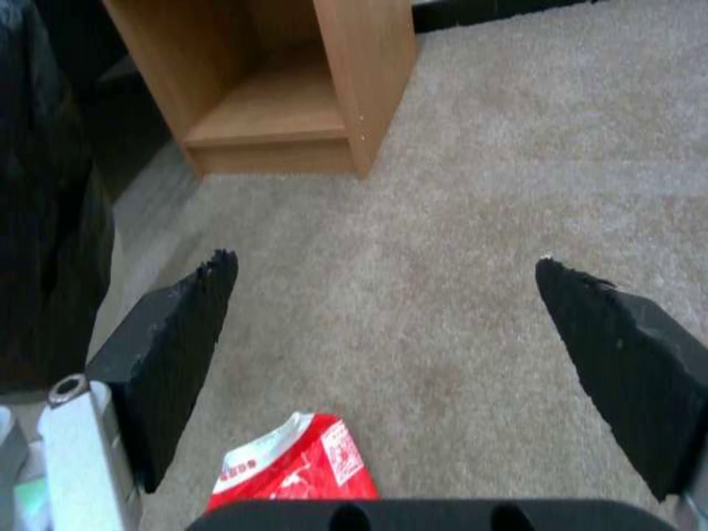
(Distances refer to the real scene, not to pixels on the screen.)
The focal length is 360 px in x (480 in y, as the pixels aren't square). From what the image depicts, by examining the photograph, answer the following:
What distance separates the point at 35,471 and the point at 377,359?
0.327 metres

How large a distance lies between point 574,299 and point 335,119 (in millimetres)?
485

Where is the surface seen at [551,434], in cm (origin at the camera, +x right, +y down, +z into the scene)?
(15.9, 10.2, 29.2)

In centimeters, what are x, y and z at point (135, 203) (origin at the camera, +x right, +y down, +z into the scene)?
(-47.1, -10.2, 76.0)

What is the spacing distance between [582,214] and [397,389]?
25.6 centimetres

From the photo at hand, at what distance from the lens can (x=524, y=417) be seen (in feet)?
1.002

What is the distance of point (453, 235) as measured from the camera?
0.441 meters

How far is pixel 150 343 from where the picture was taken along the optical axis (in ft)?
0.258

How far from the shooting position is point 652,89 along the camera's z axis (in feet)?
1.564

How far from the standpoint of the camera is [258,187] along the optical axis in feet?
2.107

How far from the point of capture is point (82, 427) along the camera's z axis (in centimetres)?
6.2

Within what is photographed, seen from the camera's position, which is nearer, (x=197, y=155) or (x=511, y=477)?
(x=511, y=477)

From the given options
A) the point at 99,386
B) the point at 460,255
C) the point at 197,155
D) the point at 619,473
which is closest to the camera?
the point at 99,386

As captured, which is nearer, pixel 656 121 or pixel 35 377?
pixel 35 377

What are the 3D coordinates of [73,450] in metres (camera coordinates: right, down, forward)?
(-0.048, 0.023, 0.060)

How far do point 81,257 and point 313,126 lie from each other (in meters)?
0.397

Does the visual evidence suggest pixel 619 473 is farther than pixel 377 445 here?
No

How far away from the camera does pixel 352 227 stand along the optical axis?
1.661 feet

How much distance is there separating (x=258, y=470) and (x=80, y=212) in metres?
0.189

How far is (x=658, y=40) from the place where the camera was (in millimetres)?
527

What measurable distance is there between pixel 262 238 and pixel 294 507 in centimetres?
52.7

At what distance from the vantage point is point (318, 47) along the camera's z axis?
2.450 ft

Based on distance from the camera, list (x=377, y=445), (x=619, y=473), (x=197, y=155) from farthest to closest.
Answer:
(x=197, y=155) > (x=377, y=445) > (x=619, y=473)
